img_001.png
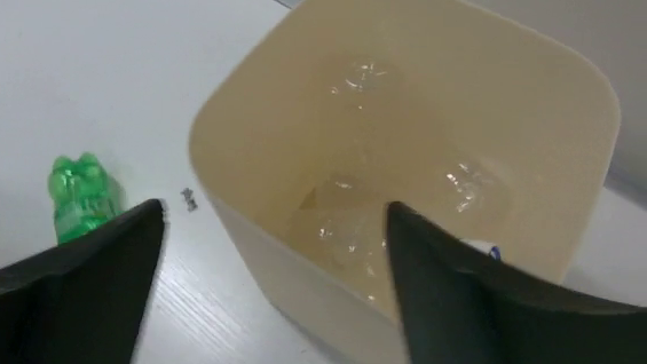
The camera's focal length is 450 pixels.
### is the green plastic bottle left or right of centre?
left

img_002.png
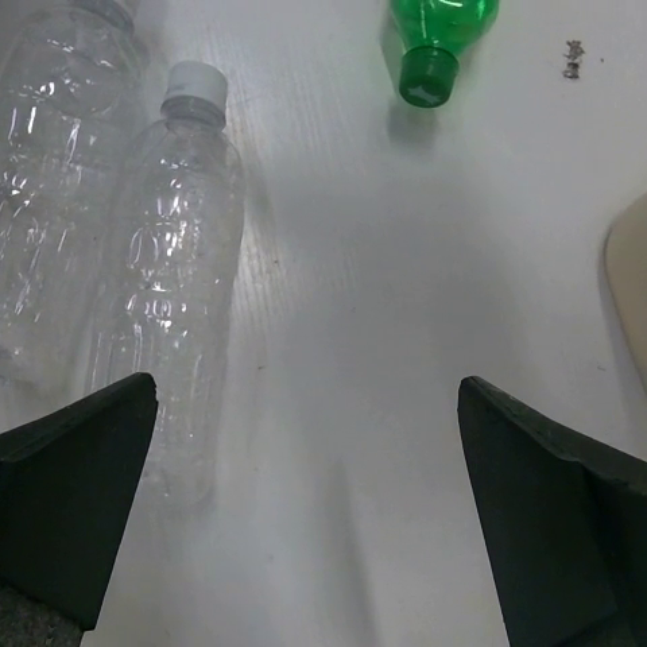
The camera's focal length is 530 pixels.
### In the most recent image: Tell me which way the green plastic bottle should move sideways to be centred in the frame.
left

